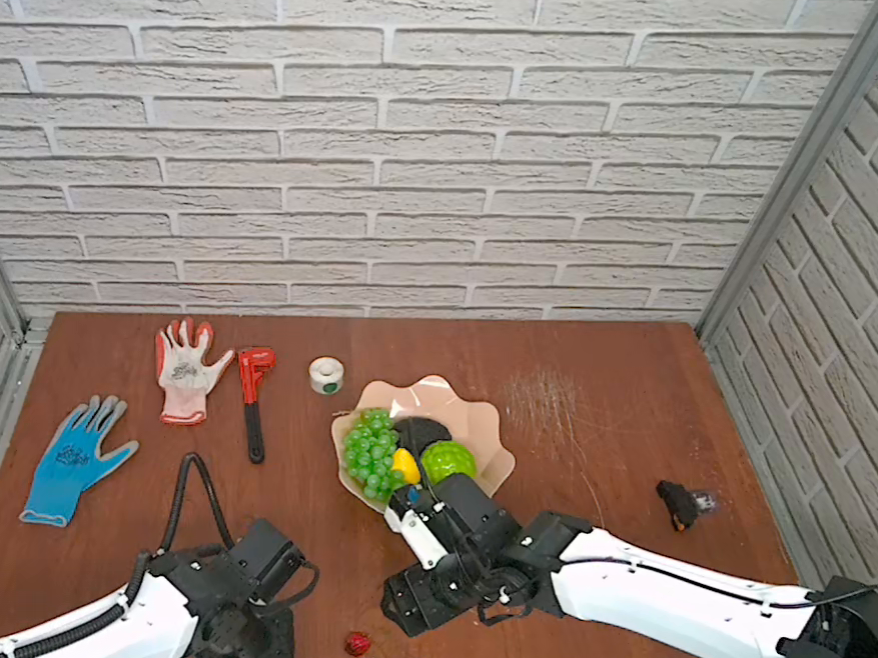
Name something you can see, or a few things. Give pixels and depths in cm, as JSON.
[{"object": "dark avocado", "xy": [417, 433], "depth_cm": 103.1}, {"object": "red cherry pair", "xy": [357, 644], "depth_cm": 87.3}, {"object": "black utility knife", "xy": [683, 505], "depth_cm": 101.5}, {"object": "red white work glove", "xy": [187, 371], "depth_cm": 116.1}, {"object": "white tape roll", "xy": [327, 374], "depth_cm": 114.9}]
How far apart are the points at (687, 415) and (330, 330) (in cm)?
58.8
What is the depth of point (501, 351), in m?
1.226
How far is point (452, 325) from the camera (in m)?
1.268
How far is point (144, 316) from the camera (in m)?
1.253
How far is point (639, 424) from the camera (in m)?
1.127
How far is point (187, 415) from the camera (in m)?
1.104
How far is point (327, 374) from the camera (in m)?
1.149
